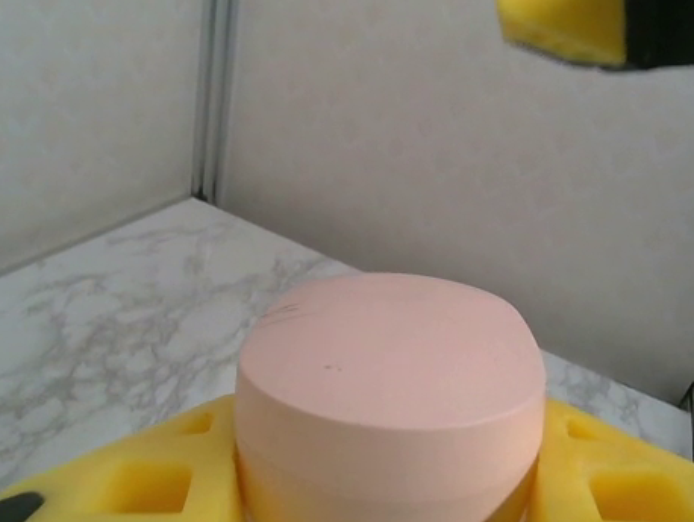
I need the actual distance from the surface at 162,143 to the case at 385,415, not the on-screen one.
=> 82.4 cm
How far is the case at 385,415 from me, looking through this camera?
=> 5.8 cm
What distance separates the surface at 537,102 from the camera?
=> 66.5 cm
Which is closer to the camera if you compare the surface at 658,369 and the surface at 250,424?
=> the surface at 250,424
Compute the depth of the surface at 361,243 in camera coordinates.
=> 84.7 cm
